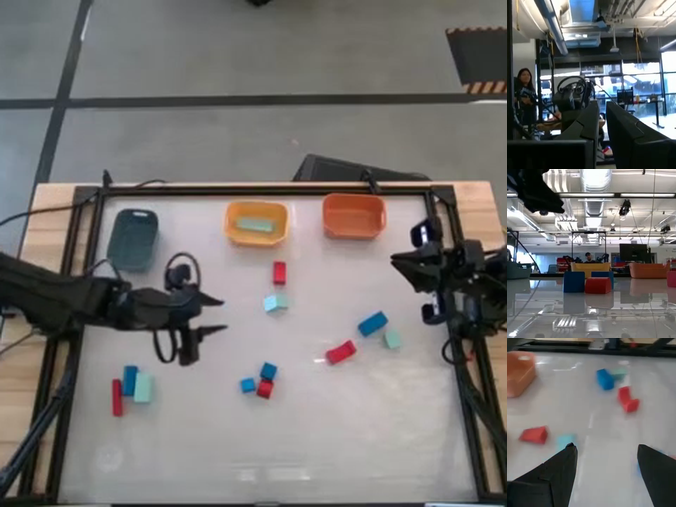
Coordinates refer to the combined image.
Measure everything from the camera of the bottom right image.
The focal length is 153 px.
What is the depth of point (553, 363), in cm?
52.6
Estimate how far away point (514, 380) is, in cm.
38.4
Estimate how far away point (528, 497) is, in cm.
4.3
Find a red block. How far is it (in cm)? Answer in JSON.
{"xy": [534, 435], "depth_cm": 30.5}
